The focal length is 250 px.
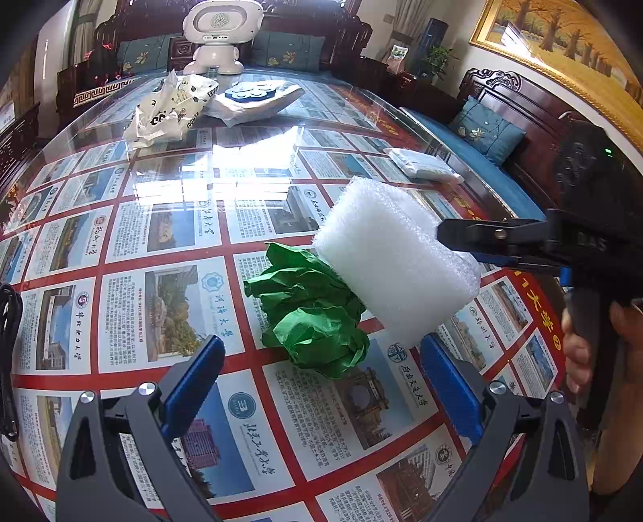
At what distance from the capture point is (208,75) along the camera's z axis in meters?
0.55

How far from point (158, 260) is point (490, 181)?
1.16 metres

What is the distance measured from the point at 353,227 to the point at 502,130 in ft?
5.25

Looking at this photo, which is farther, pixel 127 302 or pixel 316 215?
pixel 316 215

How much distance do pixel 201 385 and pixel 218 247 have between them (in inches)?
4.37

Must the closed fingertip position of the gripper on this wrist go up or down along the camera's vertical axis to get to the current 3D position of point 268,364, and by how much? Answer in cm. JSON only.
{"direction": "down", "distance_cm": 2.0}

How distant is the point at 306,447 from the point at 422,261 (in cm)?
11.2

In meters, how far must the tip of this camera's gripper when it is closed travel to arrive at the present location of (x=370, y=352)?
0.04

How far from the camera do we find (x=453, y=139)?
1.10 meters

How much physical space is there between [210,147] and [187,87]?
121 millimetres

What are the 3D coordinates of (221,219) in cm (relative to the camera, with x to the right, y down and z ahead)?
(-8.3, -4.0, 18.8)

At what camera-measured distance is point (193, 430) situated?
0.310 ft

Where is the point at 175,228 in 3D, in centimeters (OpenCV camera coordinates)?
(-11.6, -3.2, 16.9)

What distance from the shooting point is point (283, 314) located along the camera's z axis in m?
0.14

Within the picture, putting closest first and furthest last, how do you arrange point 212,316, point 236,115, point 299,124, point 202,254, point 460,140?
point 212,316 → point 202,254 → point 236,115 → point 299,124 → point 460,140

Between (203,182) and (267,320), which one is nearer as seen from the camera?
(267,320)

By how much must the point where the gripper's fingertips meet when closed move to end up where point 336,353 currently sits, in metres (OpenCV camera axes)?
(0.007, 0.008, -0.013)

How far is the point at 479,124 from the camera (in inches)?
44.69

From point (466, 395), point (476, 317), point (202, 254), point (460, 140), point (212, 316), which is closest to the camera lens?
point (466, 395)

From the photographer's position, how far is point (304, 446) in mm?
106

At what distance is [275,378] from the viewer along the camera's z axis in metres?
0.13

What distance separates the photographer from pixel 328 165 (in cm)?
28.9

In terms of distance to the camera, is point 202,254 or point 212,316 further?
point 202,254

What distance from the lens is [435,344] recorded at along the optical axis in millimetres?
98

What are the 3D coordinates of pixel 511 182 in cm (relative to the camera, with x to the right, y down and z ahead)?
(105.2, -48.2, 102.1)

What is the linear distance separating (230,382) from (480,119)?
177.4cm

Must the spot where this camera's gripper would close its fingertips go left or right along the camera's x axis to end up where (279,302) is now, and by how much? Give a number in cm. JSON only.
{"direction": "left", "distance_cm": 2.3}
